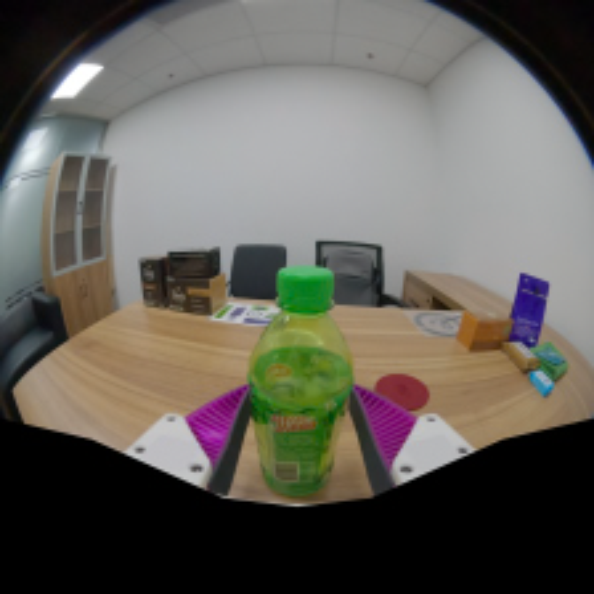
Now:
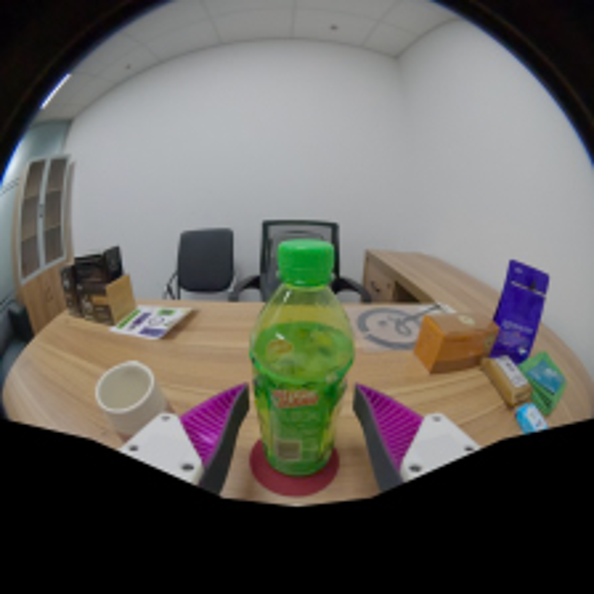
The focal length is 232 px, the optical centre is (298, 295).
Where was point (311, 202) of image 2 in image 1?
[356, 225]
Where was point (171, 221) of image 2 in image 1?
[223, 234]
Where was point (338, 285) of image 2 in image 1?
[381, 300]
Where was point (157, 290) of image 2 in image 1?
hidden
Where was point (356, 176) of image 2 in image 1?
[395, 202]
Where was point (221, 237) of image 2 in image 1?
[274, 252]
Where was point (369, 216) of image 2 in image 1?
[407, 239]
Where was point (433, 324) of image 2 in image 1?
[470, 316]
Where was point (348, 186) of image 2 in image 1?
[388, 212]
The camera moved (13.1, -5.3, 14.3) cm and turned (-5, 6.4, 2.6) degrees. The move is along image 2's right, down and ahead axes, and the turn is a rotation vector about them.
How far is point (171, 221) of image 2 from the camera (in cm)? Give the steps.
Match in image 1: (223, 234)
Lens distortion: too large to triangulate
Estimated depth: about 141.5 cm
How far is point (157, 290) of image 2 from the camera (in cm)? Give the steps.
Match in image 1: hidden, so can't triangulate
Estimated depth: about 158.7 cm
